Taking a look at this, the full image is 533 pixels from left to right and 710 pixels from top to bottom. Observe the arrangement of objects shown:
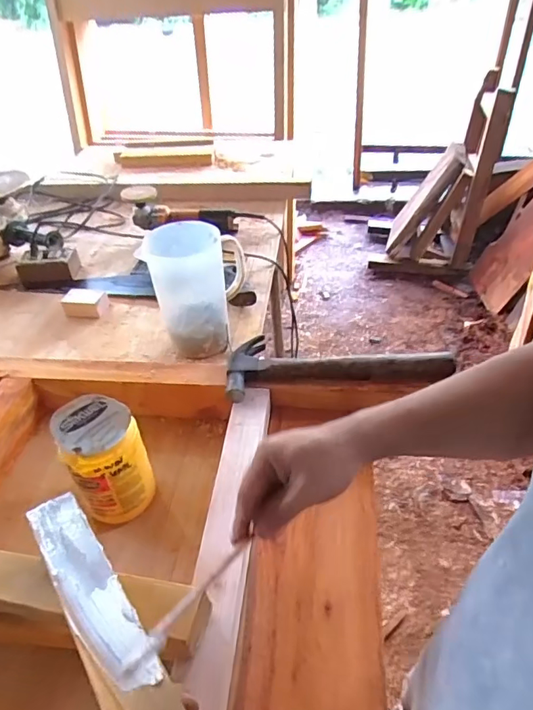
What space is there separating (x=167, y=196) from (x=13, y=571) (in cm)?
110.3

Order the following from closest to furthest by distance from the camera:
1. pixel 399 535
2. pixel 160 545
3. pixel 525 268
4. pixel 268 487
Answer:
pixel 268 487
pixel 160 545
pixel 399 535
pixel 525 268

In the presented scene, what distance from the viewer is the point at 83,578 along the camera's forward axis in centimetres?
45.7

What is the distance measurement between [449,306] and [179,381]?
188.1cm

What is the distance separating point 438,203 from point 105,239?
71.33 inches

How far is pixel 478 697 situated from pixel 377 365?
48.9 centimetres

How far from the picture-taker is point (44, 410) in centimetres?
80.7

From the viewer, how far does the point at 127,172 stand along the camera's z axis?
1585mm

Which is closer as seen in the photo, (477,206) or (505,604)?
(505,604)

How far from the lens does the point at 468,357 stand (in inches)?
81.54

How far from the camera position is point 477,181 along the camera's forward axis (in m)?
2.500

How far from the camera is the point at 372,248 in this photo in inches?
109.25

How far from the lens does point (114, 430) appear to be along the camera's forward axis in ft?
1.920

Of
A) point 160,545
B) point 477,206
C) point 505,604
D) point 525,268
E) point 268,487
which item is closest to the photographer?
point 505,604

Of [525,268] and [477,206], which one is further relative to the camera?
[477,206]

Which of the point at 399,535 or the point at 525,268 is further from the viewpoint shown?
the point at 525,268

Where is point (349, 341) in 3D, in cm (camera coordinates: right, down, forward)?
(36.9, -6.1, 221.6)

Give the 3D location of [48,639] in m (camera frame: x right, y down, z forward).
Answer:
(-0.242, 0.317, 0.550)

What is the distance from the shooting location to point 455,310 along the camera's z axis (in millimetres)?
2304

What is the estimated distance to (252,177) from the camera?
5.371 feet

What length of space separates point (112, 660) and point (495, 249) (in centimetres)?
234.1

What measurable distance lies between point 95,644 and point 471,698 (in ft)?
0.946

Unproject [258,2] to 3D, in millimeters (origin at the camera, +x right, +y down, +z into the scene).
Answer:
(-33, -1468, 2076)
